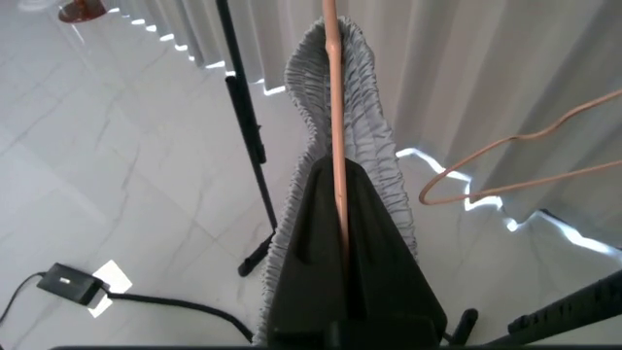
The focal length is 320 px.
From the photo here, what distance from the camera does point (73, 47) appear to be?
2167mm

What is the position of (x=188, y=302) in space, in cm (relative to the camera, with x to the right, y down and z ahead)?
(-42.8, 45.4, 109.6)

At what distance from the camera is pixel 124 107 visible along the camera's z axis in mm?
1767

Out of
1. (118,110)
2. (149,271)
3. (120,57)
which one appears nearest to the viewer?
(149,271)

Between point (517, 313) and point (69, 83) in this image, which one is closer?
point (517, 313)

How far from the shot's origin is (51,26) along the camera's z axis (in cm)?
235.1

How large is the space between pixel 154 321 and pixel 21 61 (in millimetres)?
2137

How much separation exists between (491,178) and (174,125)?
60.47 inches

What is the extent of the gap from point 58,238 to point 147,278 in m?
0.448

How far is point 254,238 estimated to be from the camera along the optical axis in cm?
126.5

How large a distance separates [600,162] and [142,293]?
1.539 meters

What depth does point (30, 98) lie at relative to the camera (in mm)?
1813

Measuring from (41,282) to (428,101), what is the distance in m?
1.592

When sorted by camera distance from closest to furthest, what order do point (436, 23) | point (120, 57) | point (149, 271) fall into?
point (436, 23) < point (149, 271) < point (120, 57)

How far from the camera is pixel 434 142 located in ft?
4.330

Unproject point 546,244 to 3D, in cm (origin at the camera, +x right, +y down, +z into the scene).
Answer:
(90.5, 26.6, 116.7)

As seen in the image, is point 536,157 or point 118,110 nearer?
point 536,157

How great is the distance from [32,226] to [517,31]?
6.217 feet

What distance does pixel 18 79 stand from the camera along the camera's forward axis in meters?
1.940

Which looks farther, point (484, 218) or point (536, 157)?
point (484, 218)

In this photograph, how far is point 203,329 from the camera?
104.9 centimetres

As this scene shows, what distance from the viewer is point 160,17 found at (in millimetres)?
2085

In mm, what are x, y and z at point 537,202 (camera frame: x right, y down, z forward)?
(804, 99, 1080)
